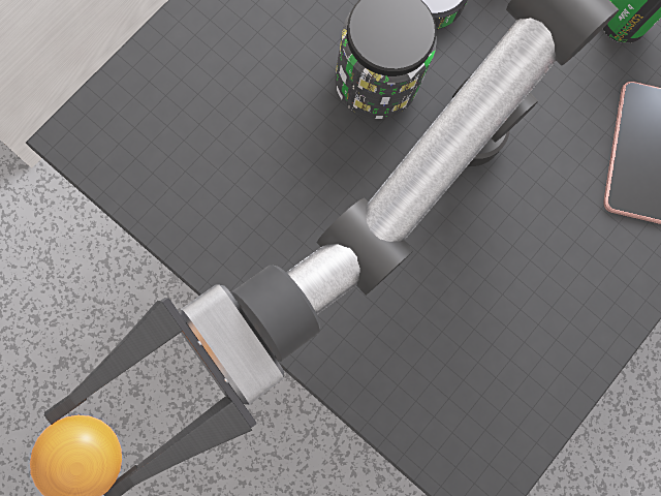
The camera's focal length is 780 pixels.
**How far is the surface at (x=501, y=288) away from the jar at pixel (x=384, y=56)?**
Estimated: 26.5 cm.

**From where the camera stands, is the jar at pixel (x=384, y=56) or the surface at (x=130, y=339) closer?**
The surface at (x=130, y=339), it seems.

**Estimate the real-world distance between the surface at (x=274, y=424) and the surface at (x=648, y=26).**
Straight line: 88.5 cm.

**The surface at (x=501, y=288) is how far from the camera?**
It's about 79.8 cm away.

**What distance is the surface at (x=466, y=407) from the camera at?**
The camera is 77.4 cm from the surface at (x=466, y=407).

